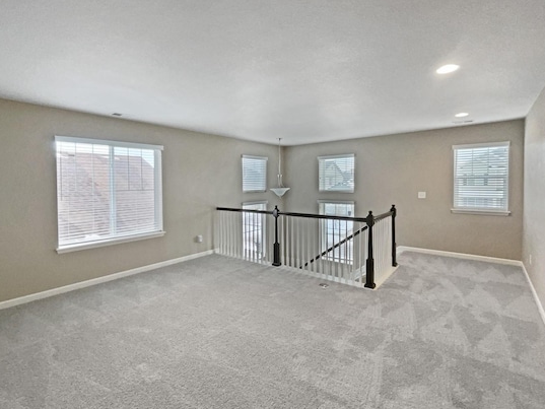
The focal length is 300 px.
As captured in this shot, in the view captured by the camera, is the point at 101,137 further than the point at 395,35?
Yes

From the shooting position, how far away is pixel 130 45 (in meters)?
2.22

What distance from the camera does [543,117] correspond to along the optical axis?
3507 millimetres

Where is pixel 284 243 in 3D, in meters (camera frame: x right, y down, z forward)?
(0.20, 0.71, 5.49)

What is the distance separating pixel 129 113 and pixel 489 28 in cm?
408

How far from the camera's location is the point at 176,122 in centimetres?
485

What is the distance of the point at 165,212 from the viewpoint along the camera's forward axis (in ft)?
17.0

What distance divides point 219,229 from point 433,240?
426 centimetres

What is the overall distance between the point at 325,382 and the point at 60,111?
14.4ft

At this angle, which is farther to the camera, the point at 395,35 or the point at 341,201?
the point at 341,201

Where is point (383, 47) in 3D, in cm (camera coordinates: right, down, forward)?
(84, -121, 240)

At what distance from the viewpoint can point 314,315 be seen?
325 centimetres

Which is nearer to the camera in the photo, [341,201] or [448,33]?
[448,33]

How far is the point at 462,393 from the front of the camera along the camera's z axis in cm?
209

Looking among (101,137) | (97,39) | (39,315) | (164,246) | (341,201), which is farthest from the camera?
(341,201)

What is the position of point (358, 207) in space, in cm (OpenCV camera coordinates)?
(195, 8, 701)

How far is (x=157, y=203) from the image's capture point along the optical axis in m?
5.09

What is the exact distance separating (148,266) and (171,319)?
208 centimetres

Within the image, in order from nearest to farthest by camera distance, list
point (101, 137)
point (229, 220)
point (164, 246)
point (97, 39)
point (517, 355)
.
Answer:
point (97, 39)
point (517, 355)
point (101, 137)
point (164, 246)
point (229, 220)

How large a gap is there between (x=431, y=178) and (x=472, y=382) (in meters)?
4.54

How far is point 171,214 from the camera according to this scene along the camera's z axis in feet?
17.3

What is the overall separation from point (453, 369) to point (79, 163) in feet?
15.6

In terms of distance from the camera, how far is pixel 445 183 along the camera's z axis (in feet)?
19.4
